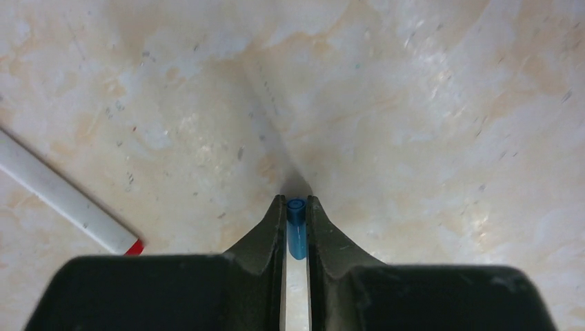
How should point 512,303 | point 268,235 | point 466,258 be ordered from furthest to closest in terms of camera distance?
point 466,258 > point 268,235 > point 512,303

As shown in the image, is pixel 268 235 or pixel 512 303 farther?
pixel 268 235

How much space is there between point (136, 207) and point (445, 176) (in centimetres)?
16.0

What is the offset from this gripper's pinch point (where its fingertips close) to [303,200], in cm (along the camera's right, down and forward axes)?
(0.3, -0.2, -0.1)

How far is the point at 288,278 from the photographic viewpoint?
0.580 feet

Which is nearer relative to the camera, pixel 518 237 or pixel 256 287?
pixel 256 287

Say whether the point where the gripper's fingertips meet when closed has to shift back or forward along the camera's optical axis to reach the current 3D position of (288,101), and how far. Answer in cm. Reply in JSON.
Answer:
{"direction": "back", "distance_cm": 1.9}

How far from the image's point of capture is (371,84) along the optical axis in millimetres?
126

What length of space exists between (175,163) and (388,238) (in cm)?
11.7

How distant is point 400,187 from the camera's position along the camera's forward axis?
146mm

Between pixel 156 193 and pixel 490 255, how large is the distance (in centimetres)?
18.2

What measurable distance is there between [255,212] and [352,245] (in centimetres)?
8.0

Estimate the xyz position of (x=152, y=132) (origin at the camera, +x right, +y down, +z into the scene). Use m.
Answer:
(-0.069, -0.016, 0.141)

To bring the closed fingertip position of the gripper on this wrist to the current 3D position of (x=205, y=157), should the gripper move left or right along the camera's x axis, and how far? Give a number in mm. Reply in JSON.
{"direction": "left", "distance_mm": 45}

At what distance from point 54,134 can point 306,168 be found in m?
0.124

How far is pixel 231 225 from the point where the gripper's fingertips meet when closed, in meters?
0.040

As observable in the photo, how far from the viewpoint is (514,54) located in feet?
0.386

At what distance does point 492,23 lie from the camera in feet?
0.373

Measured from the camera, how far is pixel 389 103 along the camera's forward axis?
0.129 metres

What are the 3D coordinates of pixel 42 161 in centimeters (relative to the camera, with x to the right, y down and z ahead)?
(-13.0, -0.2, 15.0)

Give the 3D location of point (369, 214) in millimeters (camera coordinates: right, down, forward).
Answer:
(37, 25, 154)

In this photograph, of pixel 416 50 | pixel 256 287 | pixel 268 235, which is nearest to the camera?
pixel 256 287

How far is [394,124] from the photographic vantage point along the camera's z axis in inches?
5.22

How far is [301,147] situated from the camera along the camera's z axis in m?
0.140

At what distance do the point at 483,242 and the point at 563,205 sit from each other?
4.0 centimetres

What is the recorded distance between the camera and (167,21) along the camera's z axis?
0.119 meters

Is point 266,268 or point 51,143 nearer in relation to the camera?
point 266,268
